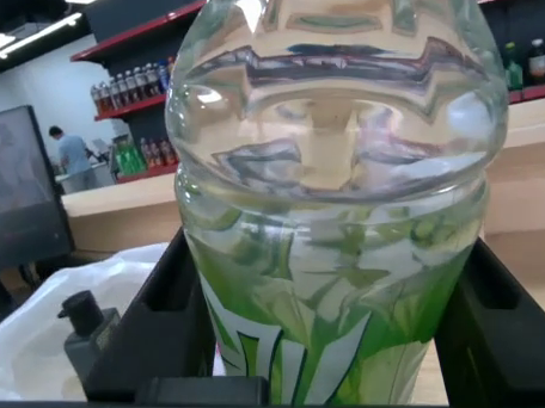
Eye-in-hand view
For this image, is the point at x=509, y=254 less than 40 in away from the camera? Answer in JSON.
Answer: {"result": true}
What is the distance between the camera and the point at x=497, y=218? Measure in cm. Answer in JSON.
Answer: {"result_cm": 53.2}
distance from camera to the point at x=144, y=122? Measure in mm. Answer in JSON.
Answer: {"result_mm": 2581}
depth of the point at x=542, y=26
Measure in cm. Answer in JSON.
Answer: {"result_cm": 164.6}
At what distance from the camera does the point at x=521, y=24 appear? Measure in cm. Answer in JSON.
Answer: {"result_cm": 166.9}
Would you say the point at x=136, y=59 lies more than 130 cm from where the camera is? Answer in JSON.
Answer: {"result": true}
